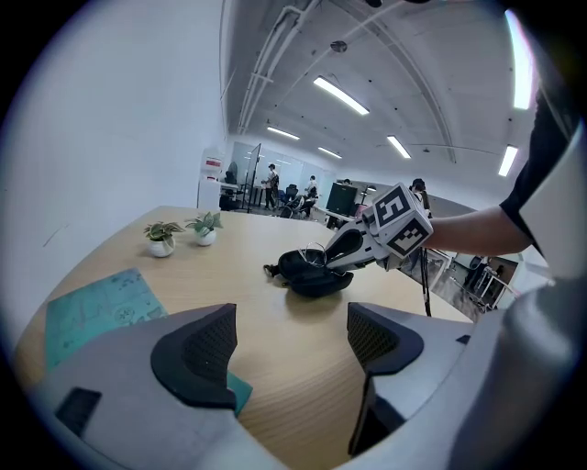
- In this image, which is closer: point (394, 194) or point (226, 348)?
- point (226, 348)
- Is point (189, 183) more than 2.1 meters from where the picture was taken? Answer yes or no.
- no
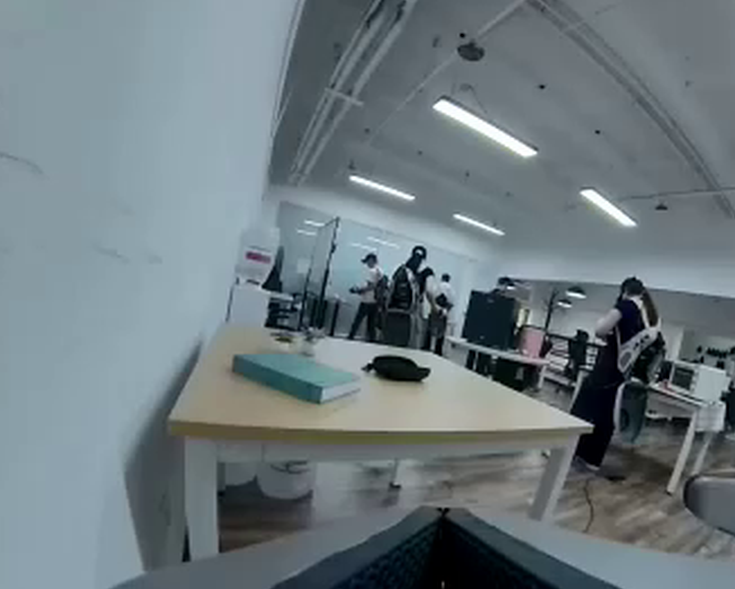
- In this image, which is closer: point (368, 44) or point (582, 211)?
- point (368, 44)
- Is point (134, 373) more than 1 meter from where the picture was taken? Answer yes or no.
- no
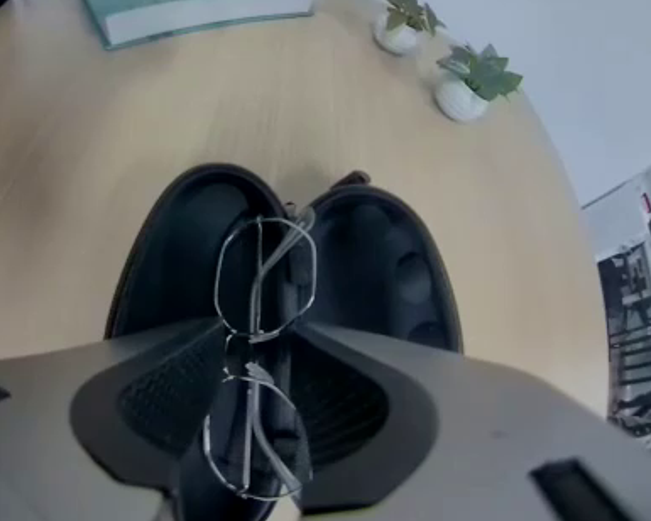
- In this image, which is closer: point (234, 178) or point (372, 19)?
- point (234, 178)
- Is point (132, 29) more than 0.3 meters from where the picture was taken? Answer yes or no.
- no
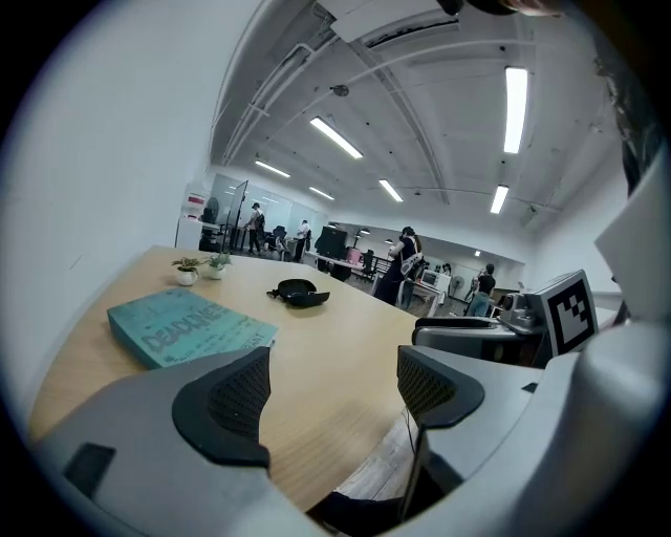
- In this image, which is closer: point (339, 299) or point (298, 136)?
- point (339, 299)
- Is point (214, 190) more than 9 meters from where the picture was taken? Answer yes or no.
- no
